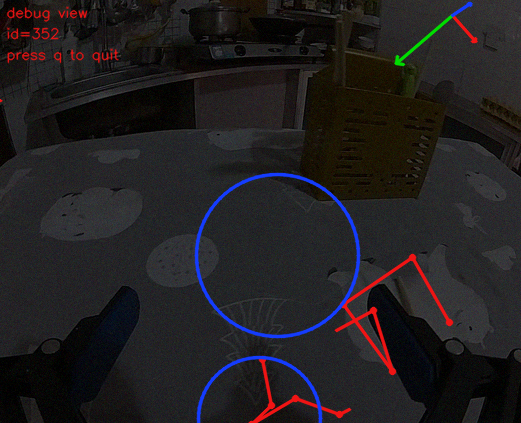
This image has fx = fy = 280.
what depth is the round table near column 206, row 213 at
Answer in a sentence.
The camera is separated from the round table near column 206, row 213 by 0.273m.
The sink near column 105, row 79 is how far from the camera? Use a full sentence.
The distance between the camera and the sink near column 105, row 79 comes out to 0.906m.
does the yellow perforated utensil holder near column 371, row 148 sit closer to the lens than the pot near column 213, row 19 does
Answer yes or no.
Yes
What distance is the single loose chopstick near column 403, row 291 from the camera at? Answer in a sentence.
The single loose chopstick near column 403, row 291 has a depth from the camera of 0.208m.
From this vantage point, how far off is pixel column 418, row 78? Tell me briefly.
Pixel column 418, row 78 is at a depth of 0.296m.
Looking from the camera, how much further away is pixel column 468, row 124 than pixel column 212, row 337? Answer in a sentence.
The front-to-back separation from pixel column 212, row 337 back to pixel column 468, row 124 is 0.815m.
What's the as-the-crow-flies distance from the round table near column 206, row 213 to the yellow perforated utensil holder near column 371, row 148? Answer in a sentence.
Going straight from the round table near column 206, row 213 to the yellow perforated utensil holder near column 371, row 148 covers 0.186m.
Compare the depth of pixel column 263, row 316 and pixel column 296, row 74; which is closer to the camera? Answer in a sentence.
Comparing pixel column 263, row 316 with pixel column 296, row 74, the nearer to the camera is pixel column 263, row 316.
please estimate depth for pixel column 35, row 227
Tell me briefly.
Pixel column 35, row 227 sits 0.226m from the camera.
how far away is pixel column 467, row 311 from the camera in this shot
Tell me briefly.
Measured from the camera, pixel column 467, row 311 is 0.188m away.
